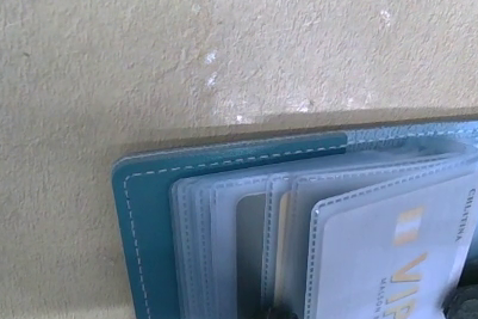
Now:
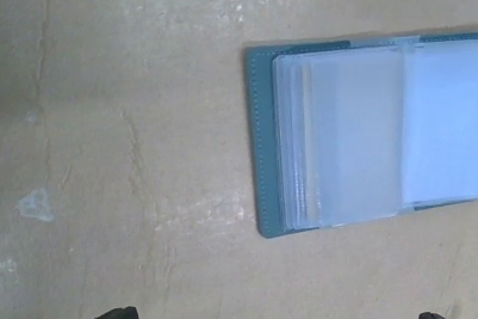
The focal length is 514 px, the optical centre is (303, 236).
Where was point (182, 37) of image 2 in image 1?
[72, 108]
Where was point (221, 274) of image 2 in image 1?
out of view
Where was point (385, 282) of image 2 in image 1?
out of view
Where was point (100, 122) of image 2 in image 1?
out of view
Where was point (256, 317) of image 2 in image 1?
out of view
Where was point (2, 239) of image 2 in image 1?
out of view
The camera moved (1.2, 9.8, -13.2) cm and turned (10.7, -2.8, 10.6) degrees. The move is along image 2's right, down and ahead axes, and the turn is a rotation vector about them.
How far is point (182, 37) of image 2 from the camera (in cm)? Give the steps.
Same point in image 1: (72, 108)
Lens distortion: small
Corrected for the turn = (72, 108) rotated by (-10.7, 2.8, -10.6) degrees = (96, 248)
Parallax in y = 248 - 37 = 211 px
Pixels from centre = 248 - 236 = 12 px
Depth = (focal length * move down - pixels from centre * move ahead) / parallax = (514 * 9.8 - 12 * (-13.2)) / 211 = (5037.2 - (-158.4)) / 211 = 5195.6 / 211 = 24.6 cm
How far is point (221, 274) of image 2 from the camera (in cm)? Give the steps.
Same point in image 1: out of view, so can't triangulate
Depth by eye: about 29.9 cm
